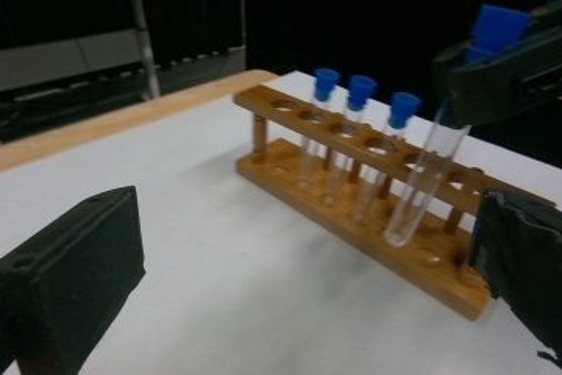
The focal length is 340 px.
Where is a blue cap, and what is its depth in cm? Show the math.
Pixel: (405, 105)
Edge pixels: (392, 127), (409, 93)
Size in pixels = √((409 - 392)² + (127 - 93)²) = 38 px
Real size ≈ 2.3 cm
Distance = focal length · real size / size in pixels = 340 · 2.3 / 38 = 20.6 cm
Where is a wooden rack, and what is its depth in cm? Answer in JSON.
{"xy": [428, 261], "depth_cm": 25.0}
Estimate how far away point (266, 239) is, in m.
0.279
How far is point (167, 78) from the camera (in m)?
2.163
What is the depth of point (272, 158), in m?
0.345
